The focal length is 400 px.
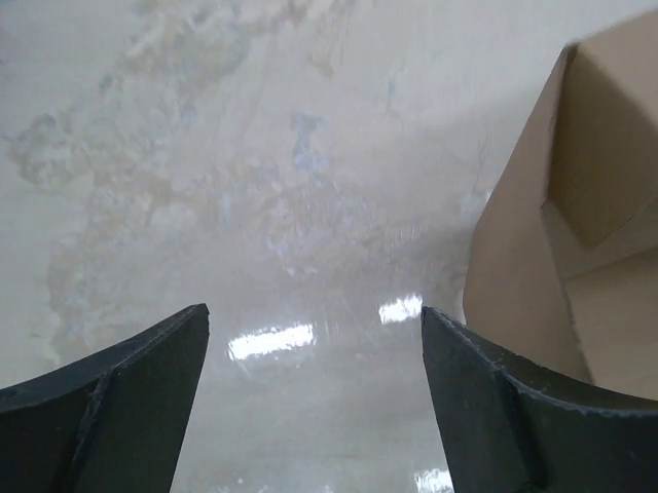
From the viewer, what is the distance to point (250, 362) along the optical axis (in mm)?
303

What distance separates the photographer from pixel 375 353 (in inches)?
11.63

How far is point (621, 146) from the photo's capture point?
13.6 centimetres

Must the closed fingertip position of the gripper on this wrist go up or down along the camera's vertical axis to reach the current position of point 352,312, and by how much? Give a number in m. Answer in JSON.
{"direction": "down", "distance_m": 0.023}

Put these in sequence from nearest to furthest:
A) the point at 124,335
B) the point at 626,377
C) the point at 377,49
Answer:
the point at 626,377, the point at 124,335, the point at 377,49

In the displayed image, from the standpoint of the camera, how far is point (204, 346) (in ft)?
0.470

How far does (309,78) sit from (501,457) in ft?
1.156

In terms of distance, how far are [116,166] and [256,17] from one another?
19.7 cm

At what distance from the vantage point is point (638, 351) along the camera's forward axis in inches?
10.45

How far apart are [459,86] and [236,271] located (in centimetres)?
24.7

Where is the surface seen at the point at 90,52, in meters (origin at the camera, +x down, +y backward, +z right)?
(-0.198, -0.398, -0.246)

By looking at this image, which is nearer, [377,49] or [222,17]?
[377,49]

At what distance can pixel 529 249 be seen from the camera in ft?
0.528

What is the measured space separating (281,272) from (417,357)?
0.123 m

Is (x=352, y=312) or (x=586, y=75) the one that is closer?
(x=586, y=75)

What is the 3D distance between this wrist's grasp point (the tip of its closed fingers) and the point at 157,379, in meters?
0.059

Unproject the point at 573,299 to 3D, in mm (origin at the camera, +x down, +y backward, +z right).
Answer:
(35, -284, 170)

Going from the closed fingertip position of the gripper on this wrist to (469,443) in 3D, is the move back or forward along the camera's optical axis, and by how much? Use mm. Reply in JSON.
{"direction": "back", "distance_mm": 52}

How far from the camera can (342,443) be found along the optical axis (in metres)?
0.281

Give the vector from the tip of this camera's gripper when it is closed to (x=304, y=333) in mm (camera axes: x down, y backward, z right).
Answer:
(39, -156, -15)

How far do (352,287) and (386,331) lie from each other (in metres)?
0.042

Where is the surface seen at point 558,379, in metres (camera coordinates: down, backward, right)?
(0.027, -0.082, 0.046)

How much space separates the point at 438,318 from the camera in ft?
0.415

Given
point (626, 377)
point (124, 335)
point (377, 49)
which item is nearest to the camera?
point (626, 377)

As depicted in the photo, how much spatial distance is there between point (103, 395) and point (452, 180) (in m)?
0.297

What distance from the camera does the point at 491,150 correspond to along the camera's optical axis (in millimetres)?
329

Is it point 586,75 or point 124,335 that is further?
point 124,335
